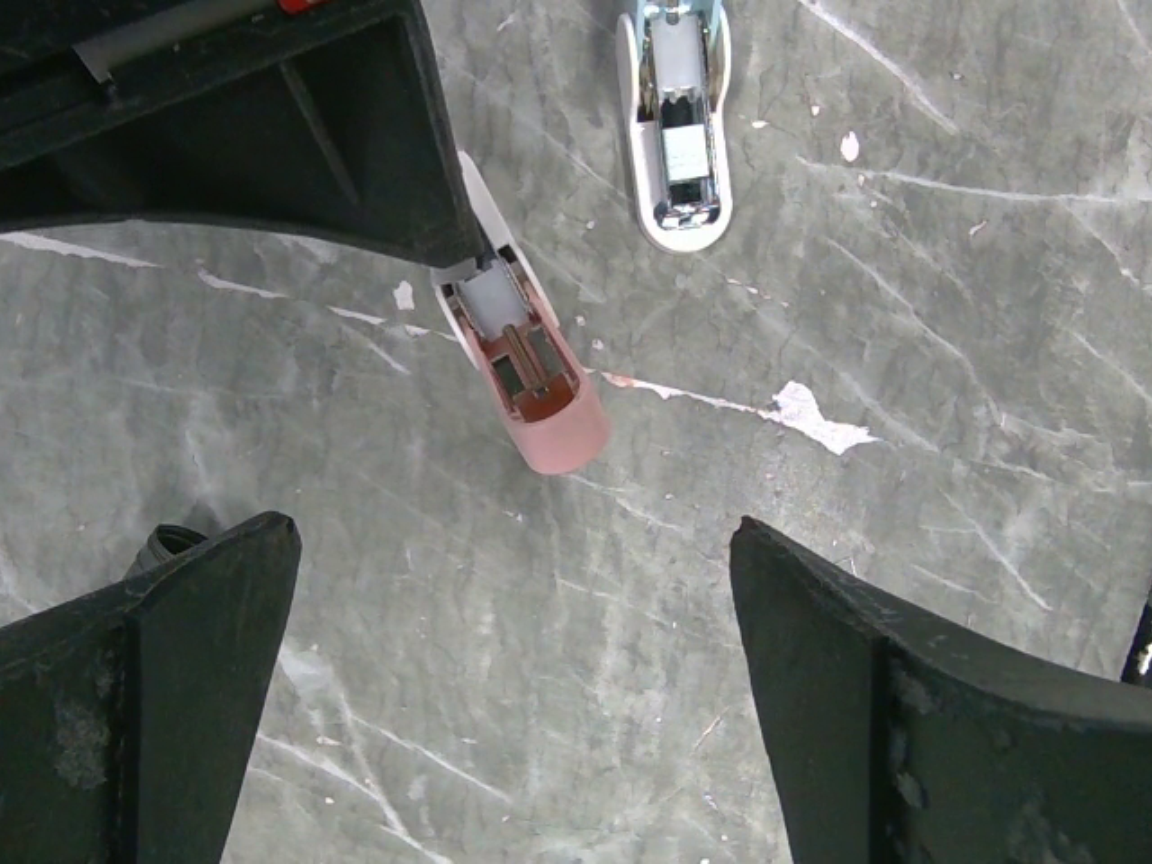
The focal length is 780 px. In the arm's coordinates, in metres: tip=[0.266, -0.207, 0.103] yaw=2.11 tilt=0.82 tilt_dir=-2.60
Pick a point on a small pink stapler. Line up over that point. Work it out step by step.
Small pink stapler: at (494, 301)
Spot straight below the gripper: (525, 471)
Gap right in the image ≈ -0.008 m
Gap up in the image ≈ 0.050 m
Image right, in the arm's axes = (cos(yaw), sin(yaw)) = (cos(2.11), sin(2.11)) = (-0.513, 0.858)
Image up, in the arm's axes = (-sin(yaw), cos(yaw)) = (-0.858, -0.513)
Move = gap right × image right + gap up × image up = -0.008 × (-0.513, 0.858) + 0.050 × (-0.858, -0.513) = (-0.039, -0.033) m
Target = tip + move = (0.266, -0.207) + (-0.039, -0.033) = (0.227, -0.240) m
Distance to move = √((-0.039)² + (-0.033)²) = 0.051 m
Already lined up (within 0.02 m)? 0.051 ≥ 0.02, so no
